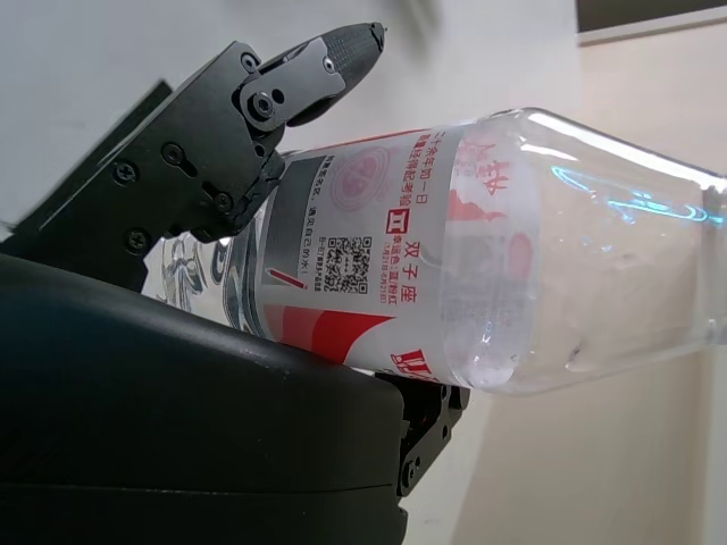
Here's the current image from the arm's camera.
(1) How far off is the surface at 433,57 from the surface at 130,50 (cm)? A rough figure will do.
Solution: ~27cm
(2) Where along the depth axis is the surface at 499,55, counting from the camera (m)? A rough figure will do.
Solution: ~0.51m
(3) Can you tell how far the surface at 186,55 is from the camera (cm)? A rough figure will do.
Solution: ~21cm
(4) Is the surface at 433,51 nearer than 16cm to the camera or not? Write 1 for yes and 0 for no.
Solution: 0
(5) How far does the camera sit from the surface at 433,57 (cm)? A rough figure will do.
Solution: ~40cm
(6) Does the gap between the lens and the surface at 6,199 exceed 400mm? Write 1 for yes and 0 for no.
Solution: 0
